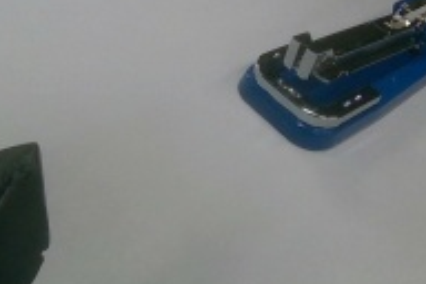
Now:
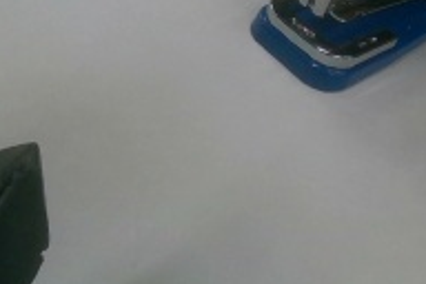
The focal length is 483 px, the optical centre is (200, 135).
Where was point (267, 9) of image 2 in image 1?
[253, 69]
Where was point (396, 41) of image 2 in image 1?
[379, 98]
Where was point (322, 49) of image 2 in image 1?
[307, 110]
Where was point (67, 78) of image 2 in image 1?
[58, 147]
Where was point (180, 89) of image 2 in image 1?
[170, 154]
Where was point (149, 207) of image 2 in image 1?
[141, 280]
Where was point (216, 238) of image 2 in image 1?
out of view
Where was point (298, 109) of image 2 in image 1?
[286, 170]
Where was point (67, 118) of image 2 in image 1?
[58, 189]
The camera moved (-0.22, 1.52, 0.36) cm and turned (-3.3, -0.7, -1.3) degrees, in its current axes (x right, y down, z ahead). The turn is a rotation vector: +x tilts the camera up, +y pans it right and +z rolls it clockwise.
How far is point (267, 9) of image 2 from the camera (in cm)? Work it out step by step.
In image 1: (253, 69)
Lens distortion: small
With the camera's turn undone = (253, 69) rotated by (3.3, 0.7, 1.3) degrees = (261, 42)
Parallax in y = 42 - 9 = 33 px
Pixels from centre = 42 - 135 = -93 px
Depth = (focal length · move down - pixels from centre · move ahead) / parallax = (483 · 1.52 - (-93) · 0.36) / 33 = (734.16 - (-33.48)) / 33 = 767.64 / 33 = 23.3 cm
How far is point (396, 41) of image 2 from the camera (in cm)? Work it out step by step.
In image 1: (379, 98)
Lens distortion: small
With the camera's turn undone = (379, 98) rotated by (3.3, 0.7, 1.3) degrees = (388, 74)
Parallax in y = 74 - 41 = 33 px
Pixels from centre = 74 - 135 = -61 px
Depth = (focal length · move down - pixels from centre · move ahead) / parallax = (483 · 1.52 - (-61) · 0.36) / 33 = (734.16 - (-21.96)) / 33 = 756.12 / 33 = 22.9 cm
